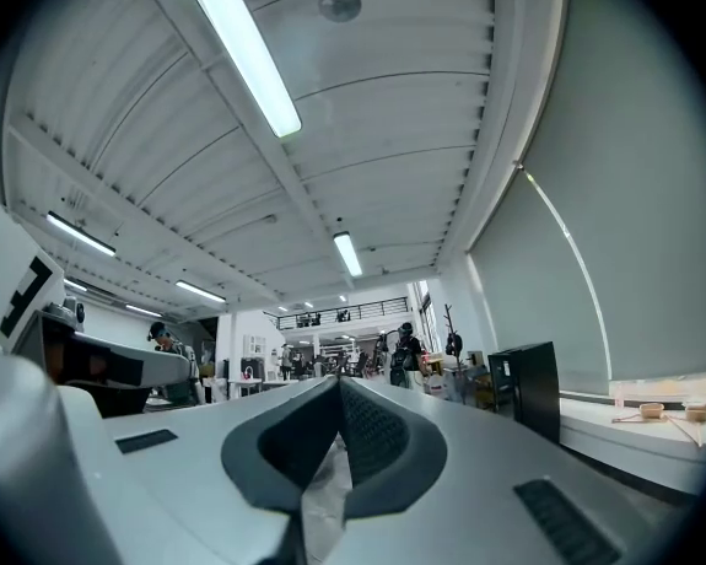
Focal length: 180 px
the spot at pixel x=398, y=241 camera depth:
2.846 m
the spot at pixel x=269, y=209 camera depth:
1.876 m
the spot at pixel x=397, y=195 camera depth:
1.979 m
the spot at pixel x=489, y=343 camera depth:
2.249 m
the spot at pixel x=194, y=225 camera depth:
1.794 m
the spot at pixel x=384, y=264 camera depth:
3.503 m
